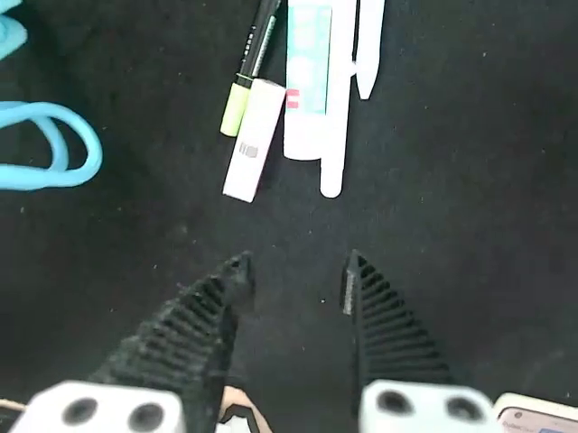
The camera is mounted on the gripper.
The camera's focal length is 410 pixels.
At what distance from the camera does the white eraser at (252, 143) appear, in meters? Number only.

0.210

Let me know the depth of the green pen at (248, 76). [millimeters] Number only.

207

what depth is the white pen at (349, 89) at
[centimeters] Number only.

21.1

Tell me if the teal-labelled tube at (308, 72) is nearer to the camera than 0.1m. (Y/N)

N

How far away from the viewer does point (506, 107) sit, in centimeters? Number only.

21.2

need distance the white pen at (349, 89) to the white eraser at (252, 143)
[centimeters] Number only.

5.7

